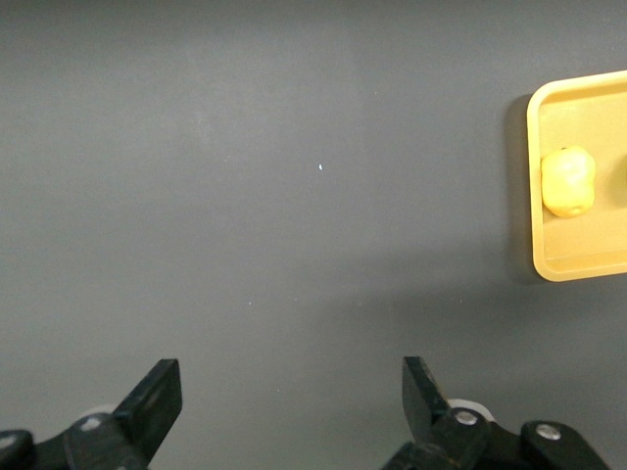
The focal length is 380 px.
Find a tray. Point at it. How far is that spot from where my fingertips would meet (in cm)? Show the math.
Where the fingertips would meet: pixel (292, 382), depth ≈ 16.4 cm
Tray: pixel (575, 112), depth ≈ 50.1 cm
Forward = object depth - fingertip depth = 50.1 - 16.4 = 33.7 cm
Right of the fingertips ≈ 35.5 cm
Down from the fingertips ≈ -23.2 cm
Distance = √(forward² + right² + down²) = √(33.7² + 35.5² + (-23.2)²) = 54.2 cm
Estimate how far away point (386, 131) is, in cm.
50.9
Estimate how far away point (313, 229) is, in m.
0.53
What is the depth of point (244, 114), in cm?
50.6
